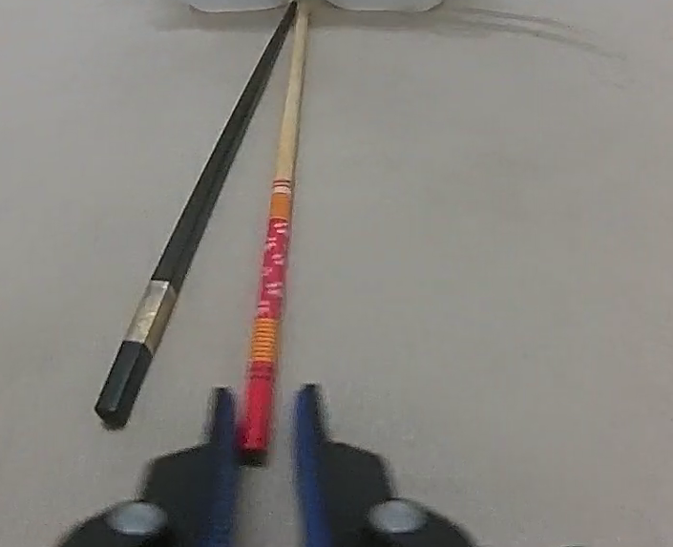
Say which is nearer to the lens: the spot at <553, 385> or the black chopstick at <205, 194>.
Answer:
spot at <553, 385>
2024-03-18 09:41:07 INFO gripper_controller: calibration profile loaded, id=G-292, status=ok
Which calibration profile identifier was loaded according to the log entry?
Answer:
The calibration profile identifier was G-292.
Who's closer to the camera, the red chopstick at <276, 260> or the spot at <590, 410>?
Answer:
spot at <590, 410>
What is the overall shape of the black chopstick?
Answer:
Long, thin and tapered
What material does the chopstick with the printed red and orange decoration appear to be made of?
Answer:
It appears to be made of wood or bamboo.
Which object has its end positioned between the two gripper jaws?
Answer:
The red-ended chopstick
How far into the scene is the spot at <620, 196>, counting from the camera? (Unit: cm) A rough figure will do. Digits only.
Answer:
17
